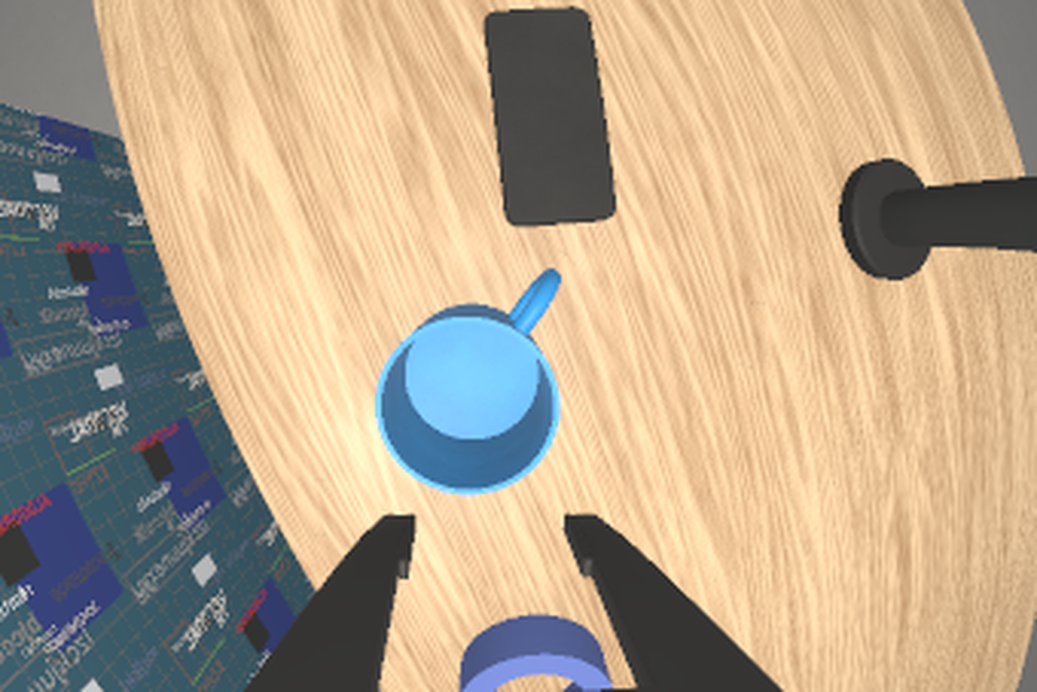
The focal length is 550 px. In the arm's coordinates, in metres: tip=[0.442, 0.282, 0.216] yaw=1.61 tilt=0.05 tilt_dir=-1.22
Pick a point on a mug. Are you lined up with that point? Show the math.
Mug: pixel (471, 394)
Spot straight below the gripper: (488, 383)
Error right in the picture ≈ -0.010 m
Error up in the picture ≈ -0.008 m
Picture right, in the arm's axes = (cos(yaw), sin(yaw)) = (cos(1.61), sin(1.61)) = (-0.039, 0.999)
Picture up, in the arm's axes = (-sin(yaw), cos(yaw)) = (-0.999, -0.039)
Move = error right × picture right + error up × picture up = -0.010 × (-0.039, 0.999) + (-0.008) × (-0.999, -0.039) = (0.008, -0.010) m
Goal = tip + move = (0.442, 0.282) + (0.008, -0.010) = (0.450, 0.272) m
Length of the move = √(0.008² + (-0.010)²) = 0.013 m
Lined up (within 0.02 m)? 0.013 < 0.02, so yes
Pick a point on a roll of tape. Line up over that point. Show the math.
Roll of tape: pixel (532, 653)
Spot straight below the gripper: (488, 383)
Error right in the picture ≈ 0.034 m
Error up in the picture ≈ -0.179 m
Picture right, in the arm's axes = (cos(yaw), sin(yaw)) = (cos(1.61), sin(1.61)) = (-0.039, 0.999)
Picture up, in the arm's axes = (-sin(yaw), cos(yaw)) = (-0.999, -0.039)
Move = error right × picture right + error up × picture up = 0.034 × (-0.039, 0.999) + (-0.179) × (-0.999, -0.039) = (0.177, 0.041) m
Goal = tip + move = (0.442, 0.282) + (0.177, 0.041) = (0.619, 0.323) m
Length of the move = √(0.177² + 0.041²) = 0.182 m
Lined up already (within 0.02 m)? 0.182 ≥ 0.02, so no
